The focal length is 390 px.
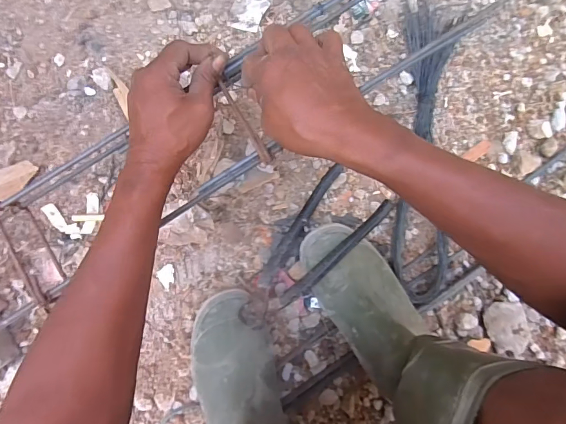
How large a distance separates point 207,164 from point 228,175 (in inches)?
5.93

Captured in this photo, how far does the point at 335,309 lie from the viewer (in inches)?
20.54

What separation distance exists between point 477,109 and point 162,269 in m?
0.509

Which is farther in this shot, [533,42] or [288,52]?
[533,42]

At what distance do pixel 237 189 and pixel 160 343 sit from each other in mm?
240

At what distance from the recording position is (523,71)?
0.561m

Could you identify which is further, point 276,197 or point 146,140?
point 276,197

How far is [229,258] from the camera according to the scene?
0.563 metres

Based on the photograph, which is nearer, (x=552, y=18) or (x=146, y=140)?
(x=146, y=140)

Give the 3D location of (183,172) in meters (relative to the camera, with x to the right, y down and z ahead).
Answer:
(-0.140, -0.057, 0.544)

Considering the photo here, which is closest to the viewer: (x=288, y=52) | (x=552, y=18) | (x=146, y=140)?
(x=288, y=52)

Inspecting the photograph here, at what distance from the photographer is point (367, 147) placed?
280mm

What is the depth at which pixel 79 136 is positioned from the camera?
536mm

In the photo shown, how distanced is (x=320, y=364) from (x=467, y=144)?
0.379 meters

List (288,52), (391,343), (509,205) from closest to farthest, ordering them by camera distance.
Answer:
(509,205) < (288,52) < (391,343)

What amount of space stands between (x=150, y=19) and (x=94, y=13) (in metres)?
0.079

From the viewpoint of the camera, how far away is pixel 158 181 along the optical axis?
0.336 m

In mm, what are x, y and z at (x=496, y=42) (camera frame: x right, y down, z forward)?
(313, -250, 549)

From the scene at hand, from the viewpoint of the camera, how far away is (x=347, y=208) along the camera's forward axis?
22.10 inches

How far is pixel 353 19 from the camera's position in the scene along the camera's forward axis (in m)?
0.549

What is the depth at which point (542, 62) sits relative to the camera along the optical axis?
0.560 meters

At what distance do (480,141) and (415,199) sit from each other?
0.340 metres

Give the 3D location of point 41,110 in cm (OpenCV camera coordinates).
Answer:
(-33.5, -14.2, 52.8)
